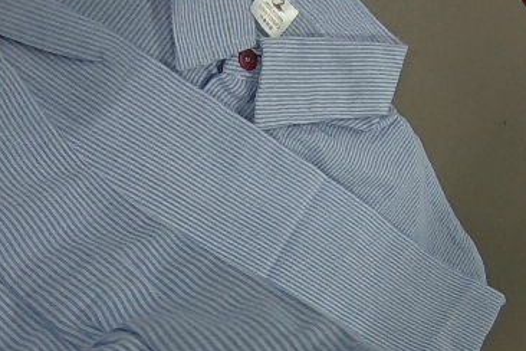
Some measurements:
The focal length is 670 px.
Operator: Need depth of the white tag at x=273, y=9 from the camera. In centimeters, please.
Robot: 38.5 cm
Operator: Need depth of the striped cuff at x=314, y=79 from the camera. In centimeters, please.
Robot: 39.9 cm
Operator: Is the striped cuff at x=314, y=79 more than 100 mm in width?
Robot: No
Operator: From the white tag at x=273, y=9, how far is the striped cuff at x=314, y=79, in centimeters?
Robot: 4.7 cm
